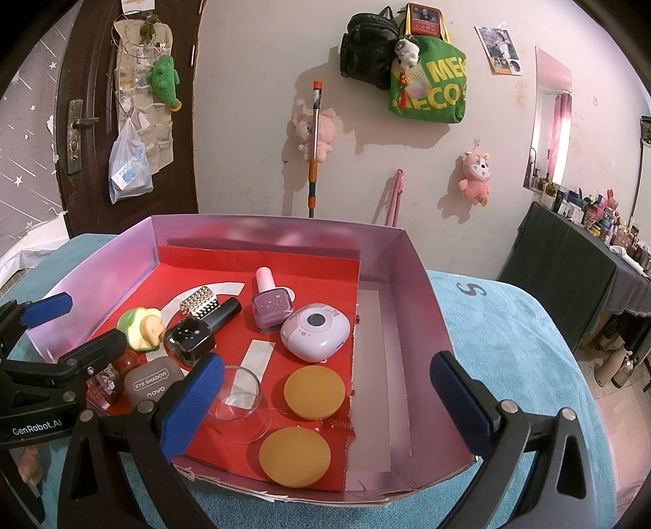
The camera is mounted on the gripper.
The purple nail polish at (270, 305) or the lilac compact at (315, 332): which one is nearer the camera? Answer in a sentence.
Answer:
The lilac compact sits closer.
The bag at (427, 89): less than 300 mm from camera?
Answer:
No
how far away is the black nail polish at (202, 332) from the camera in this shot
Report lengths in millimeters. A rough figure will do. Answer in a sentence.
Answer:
I'd say 176 mm.
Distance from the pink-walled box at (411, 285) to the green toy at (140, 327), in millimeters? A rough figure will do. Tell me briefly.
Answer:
About 227 mm apart.
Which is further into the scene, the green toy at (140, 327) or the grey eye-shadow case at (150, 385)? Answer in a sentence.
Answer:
The farther one is the green toy.
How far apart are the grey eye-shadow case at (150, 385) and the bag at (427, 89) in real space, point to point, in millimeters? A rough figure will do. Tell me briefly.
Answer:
Approximately 1084 mm.
